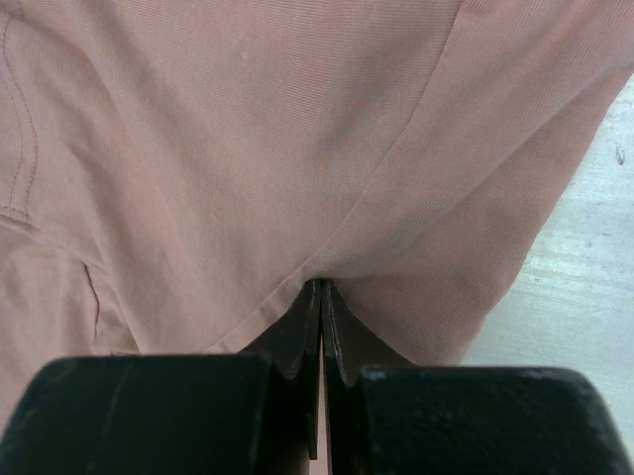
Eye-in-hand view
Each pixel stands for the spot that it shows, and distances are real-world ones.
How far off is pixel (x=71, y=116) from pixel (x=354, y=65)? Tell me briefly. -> ~0.113 meters
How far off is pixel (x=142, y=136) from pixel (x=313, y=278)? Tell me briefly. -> ~0.084 meters
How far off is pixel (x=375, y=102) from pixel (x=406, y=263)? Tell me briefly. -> ~0.054 meters
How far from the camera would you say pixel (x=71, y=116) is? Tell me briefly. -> Estimated at 0.152 meters.
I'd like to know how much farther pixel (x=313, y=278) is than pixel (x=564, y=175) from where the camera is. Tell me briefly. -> 0.029 meters more distance.
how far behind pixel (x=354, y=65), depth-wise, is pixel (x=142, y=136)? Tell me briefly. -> Depth difference is 0.027 meters.
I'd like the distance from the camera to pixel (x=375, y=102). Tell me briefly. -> About 0.123 meters.
